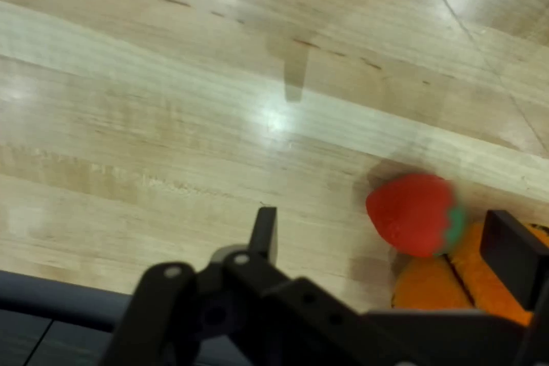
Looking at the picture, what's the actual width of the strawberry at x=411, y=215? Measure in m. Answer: 0.044 meters
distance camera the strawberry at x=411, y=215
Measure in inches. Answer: 7.6 inches
